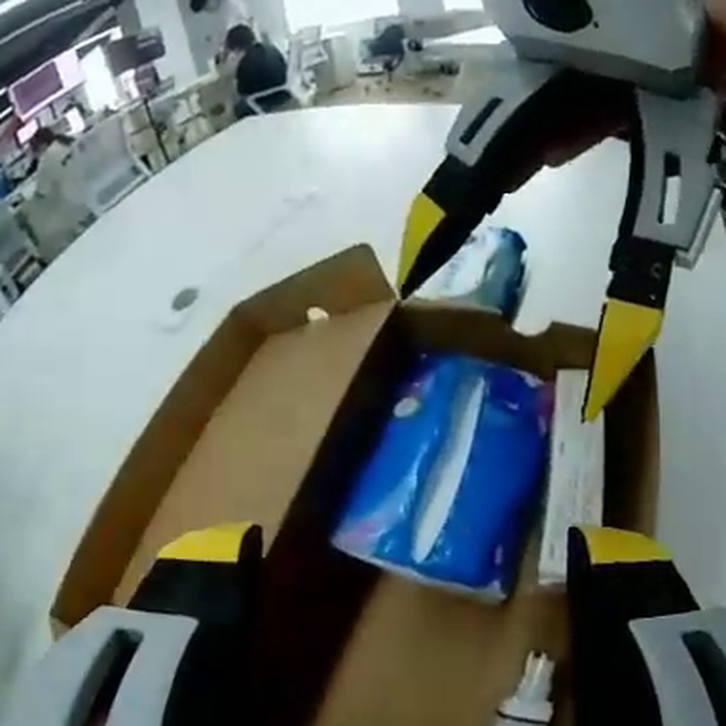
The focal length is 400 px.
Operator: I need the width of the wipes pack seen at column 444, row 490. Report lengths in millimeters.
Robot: 86 mm.
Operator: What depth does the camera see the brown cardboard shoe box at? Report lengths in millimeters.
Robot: 175 mm.
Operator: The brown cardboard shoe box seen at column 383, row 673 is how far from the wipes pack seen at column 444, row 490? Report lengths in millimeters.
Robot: 117 mm.
